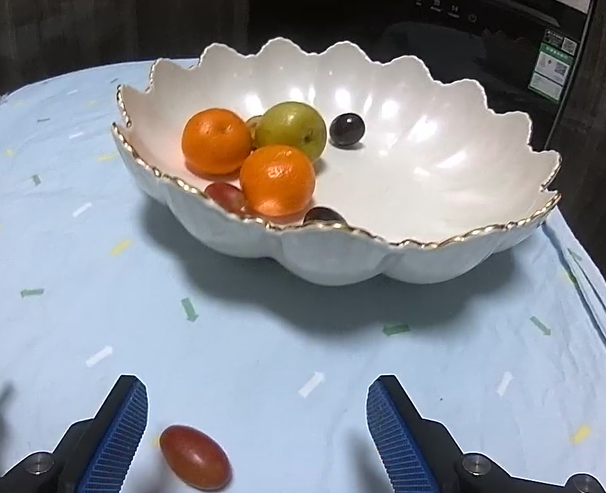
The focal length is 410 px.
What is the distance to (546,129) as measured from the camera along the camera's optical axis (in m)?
0.432

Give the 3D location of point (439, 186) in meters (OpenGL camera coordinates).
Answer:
(0.102, 0.045, -0.288)

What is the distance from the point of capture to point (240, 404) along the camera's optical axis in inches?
6.18

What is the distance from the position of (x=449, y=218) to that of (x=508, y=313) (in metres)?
0.075

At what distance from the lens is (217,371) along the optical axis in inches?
6.61

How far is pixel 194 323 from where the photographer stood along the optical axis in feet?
0.611

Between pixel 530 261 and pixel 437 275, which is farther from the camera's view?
pixel 530 261

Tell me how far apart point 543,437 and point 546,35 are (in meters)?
0.442

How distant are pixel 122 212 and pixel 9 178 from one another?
4.68 inches

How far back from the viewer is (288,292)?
0.682 feet

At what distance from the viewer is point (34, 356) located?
156 mm

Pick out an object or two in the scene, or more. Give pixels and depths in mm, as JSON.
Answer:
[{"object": "green fruit", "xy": [290, 131], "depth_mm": 253}, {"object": "small red oval fruit", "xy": [196, 456], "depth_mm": 126}, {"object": "white scalloped bowl", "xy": [352, 260], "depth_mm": 156}, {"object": "built-in appliance", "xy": [424, 3], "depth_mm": 473}]

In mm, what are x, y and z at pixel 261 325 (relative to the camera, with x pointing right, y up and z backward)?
(-19, -38, -190)

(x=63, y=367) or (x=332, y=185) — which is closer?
(x=63, y=367)

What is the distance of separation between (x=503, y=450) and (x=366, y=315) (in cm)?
9.6

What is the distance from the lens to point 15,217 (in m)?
0.224

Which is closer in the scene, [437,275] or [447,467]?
[447,467]

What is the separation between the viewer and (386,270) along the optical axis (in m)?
0.168
